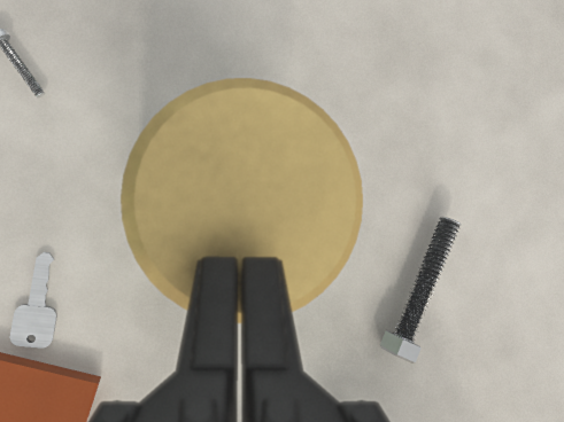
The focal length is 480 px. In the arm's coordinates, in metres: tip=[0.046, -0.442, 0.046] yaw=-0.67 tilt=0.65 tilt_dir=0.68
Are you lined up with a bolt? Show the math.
Bolt: at (420, 291)
Spot straight below the gripper: (234, 285)
Offset right in the picture ≈ 0.114 m
Offset up in the picture ≈ -0.025 m
Picture right, in the arm's axes = (cos(yaw), sin(yaw)) = (cos(-0.67), sin(-0.67)) = (0.784, -0.621)
Picture up, in the arm's axes = (-sin(yaw), cos(yaw)) = (0.621, 0.784)
Move = offset right × picture right + offset up × picture up = 0.114 × (0.784, -0.621) + (-0.025) × (0.621, 0.784) = (0.074, -0.090) m
New position = tip + move = (0.046, -0.442) + (0.074, -0.090) = (0.120, -0.532) m
Length of the move = √(0.074² + (-0.090)²) = 0.117 m
Lined up (within 0.02 m)? 0.117 ≥ 0.02, so no
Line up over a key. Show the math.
Key: at (36, 310)
Spot straight below the gripper: (234, 285)
Offset right in the picture ≈ -0.079 m
Offset up in the picture ≈ -0.029 m
Picture right, in the arm's axes = (cos(yaw), sin(yaw)) = (cos(-0.67), sin(-0.67)) = (0.784, -0.621)
Picture up, in the arm's axes = (-sin(yaw), cos(yaw)) = (0.621, 0.784)
Move = offset right × picture right + offset up × picture up = -0.079 × (0.784, -0.621) + (-0.029) × (0.621, 0.784) = (-0.080, 0.026) m
New position = tip + move = (0.046, -0.442) + (-0.080, 0.026) = (-0.034, -0.416) m
Length of the move = √((-0.080)² + 0.026²) = 0.084 m
Lined up already (within 0.02 m)? 0.084 ≥ 0.02, so no
